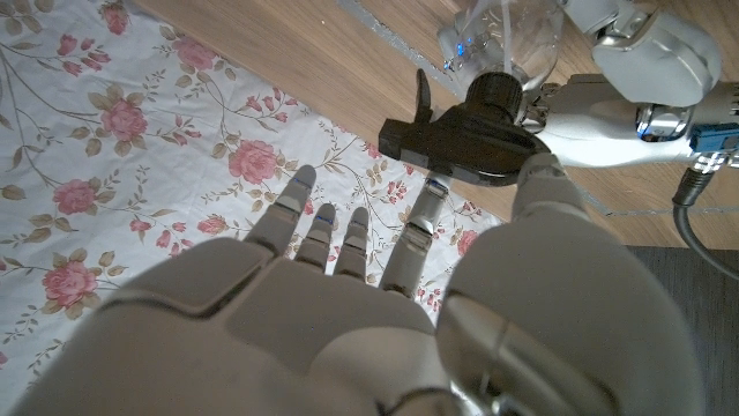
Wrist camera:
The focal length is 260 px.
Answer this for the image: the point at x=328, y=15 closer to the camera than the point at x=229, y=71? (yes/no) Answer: Yes
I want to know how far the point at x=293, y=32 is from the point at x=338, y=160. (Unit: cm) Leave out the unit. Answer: 24.3
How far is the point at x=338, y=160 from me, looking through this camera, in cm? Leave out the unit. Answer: 56.7
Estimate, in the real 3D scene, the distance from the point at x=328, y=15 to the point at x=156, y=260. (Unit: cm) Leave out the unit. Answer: 43.8
